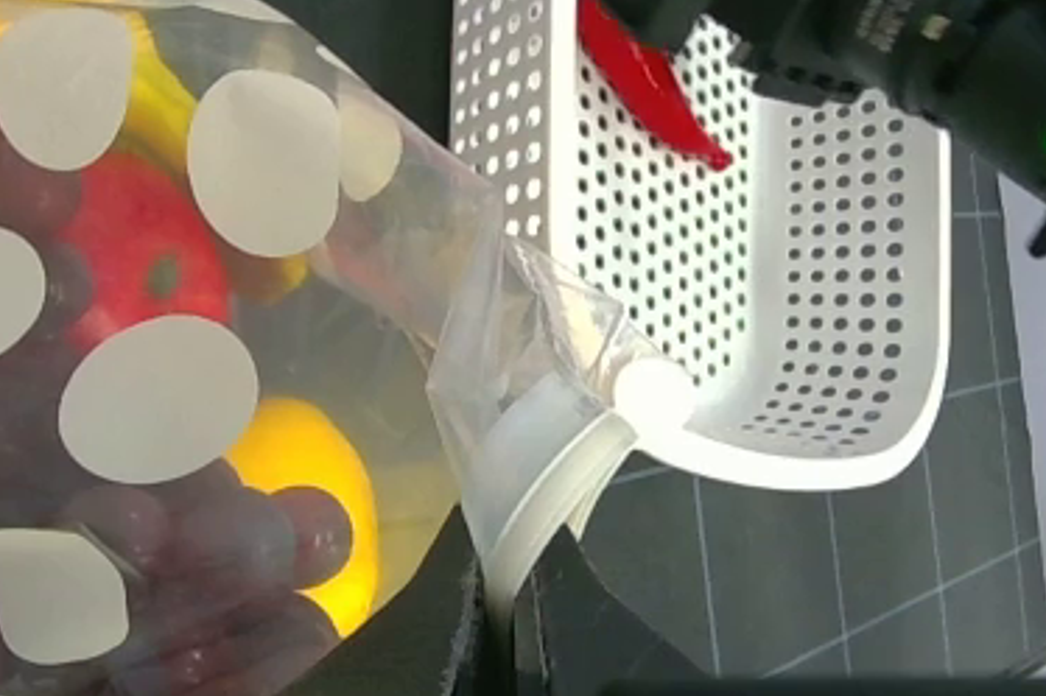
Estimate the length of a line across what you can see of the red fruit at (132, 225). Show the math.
Actual size ≈ 3.1 cm
Edges: (117, 148), (152, 318)
Size in the image = √((152 - 117)² + (318 - 148)²) = 174 px
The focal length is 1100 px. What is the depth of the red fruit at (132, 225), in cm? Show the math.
Depth = focal length × actual size / size in the image = 1100 × 3.1 / 174 = 19.6 cm
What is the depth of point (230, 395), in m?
0.19
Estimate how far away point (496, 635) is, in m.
0.10
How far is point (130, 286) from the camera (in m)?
0.19
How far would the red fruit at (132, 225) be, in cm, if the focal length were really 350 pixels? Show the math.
Depth = focal length × actual size / size in the image = 350 × 3.1 / 174 = 6.2 cm
